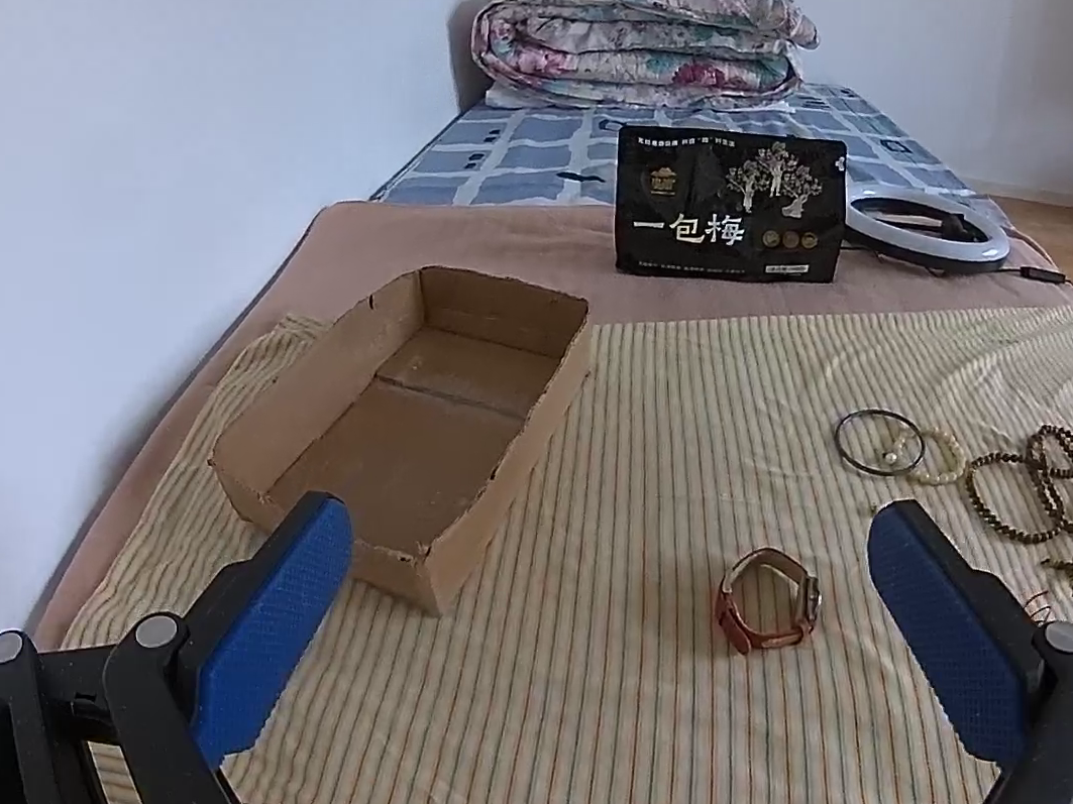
Q: Please tell me how long the black snack bag is. In inches, please. Just the number.
A: 9.3
Q: 3 inches of clearance, enough for the black snack bag?
A: No
Q: What is the depth value of the striped bed cover at pixel (431, 769)? In inches, please. Just the number.
A: 9.3
